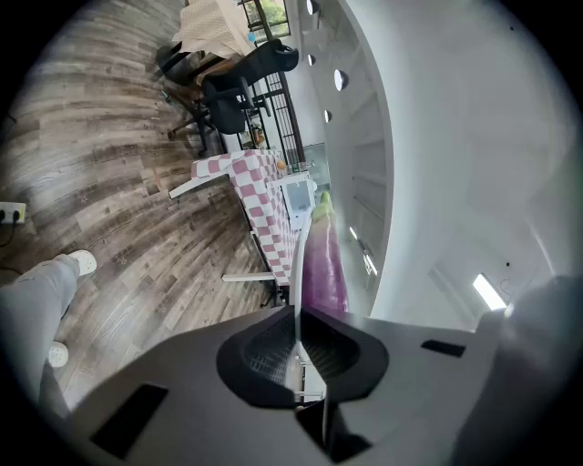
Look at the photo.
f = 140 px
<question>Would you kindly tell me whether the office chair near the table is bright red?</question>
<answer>No, the office chair is black.</answer>
<question>From this vantage point, how far off is the eggplant seen at <323, 267>?</question>
<answer>0.4ft.</answer>
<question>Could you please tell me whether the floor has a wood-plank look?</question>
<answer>Yes, the floor has a wood-plank look.</answer>
<question>What distance is there between the spot at <393, 276> and the eggplant seen at <323, 267>?</question>
<answer>10.7ft.</answer>
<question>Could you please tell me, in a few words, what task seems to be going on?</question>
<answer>Holding or moving an eggplant</answer>
<question>Which is closer: the spot at <407, 224>, the spot at <173, 232>?</question>
<answer>The spot at <173, 232>.</answer>
